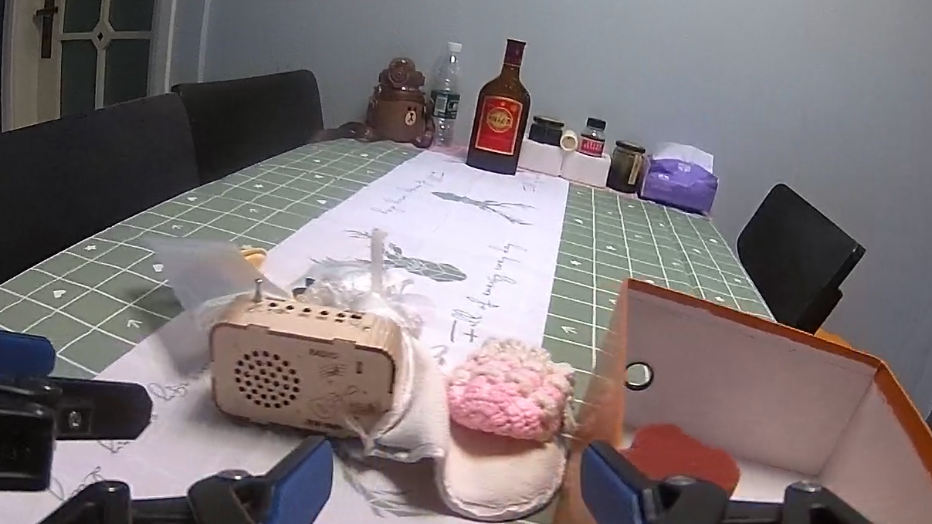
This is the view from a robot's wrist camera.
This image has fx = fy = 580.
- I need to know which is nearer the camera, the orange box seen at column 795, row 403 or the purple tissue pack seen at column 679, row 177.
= orange box
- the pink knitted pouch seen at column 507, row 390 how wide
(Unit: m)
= 0.080
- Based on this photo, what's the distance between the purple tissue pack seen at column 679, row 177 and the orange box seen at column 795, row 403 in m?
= 0.802
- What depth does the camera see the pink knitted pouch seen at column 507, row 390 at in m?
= 0.364
